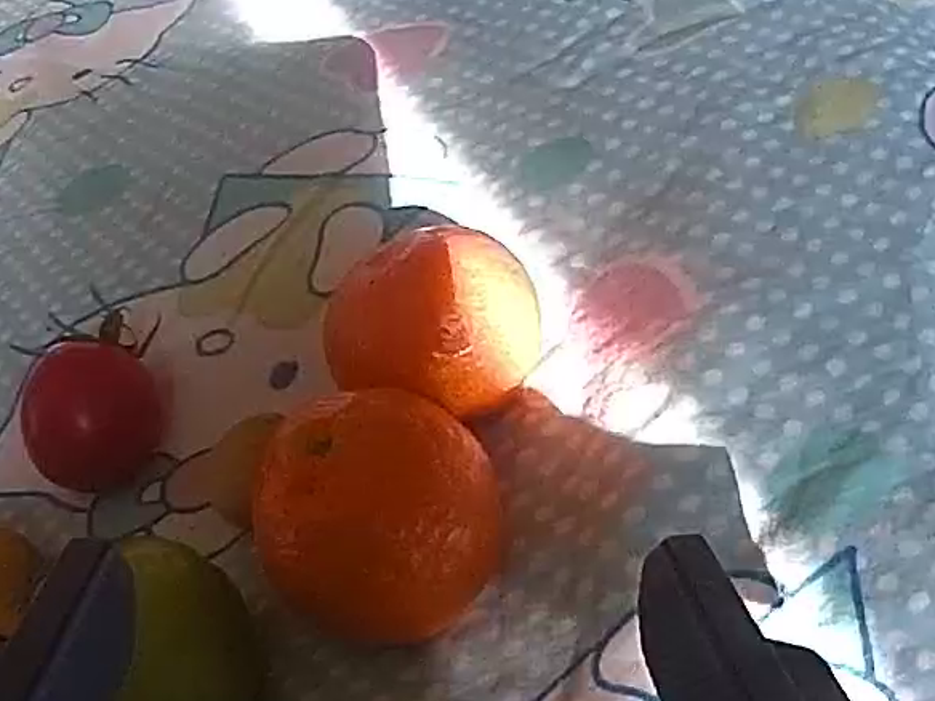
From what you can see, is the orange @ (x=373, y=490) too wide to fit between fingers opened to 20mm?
Yes.

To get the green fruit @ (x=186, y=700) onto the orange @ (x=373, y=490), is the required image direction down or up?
Up.

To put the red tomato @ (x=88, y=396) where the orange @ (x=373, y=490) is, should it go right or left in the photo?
Right.

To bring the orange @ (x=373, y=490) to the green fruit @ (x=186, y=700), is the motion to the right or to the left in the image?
Left.

